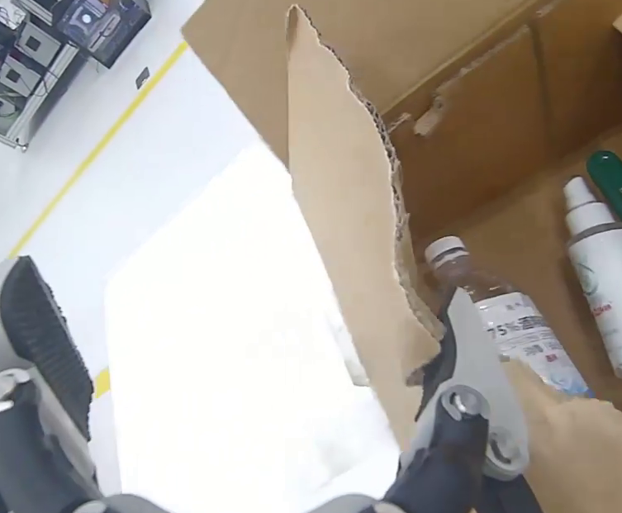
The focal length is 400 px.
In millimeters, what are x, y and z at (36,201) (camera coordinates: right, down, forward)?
(-1951, -400, 2553)

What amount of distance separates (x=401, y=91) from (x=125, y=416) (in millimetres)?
533

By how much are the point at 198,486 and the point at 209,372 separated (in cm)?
12.9

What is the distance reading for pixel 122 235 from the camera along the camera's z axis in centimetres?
179.9

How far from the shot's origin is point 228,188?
0.55 metres

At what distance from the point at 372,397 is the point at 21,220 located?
3183 millimetres

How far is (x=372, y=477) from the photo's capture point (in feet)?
1.12

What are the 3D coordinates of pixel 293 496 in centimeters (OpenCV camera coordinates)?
(-1.5, 22.9, 36.9)

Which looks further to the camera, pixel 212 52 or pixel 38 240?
pixel 38 240

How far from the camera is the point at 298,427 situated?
39.0cm

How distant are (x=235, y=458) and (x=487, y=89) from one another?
402 mm

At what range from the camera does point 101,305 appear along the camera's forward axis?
170.6 centimetres

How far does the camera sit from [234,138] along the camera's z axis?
5.188ft

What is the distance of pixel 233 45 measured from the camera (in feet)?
0.81

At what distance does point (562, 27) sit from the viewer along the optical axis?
0.24 m

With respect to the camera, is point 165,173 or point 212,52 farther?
point 165,173

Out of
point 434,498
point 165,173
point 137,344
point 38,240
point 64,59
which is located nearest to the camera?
point 434,498

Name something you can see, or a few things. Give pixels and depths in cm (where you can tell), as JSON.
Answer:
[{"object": "clear bottle", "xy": [521, 335]}, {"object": "white spray bottle", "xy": [616, 300], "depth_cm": 27.0}]
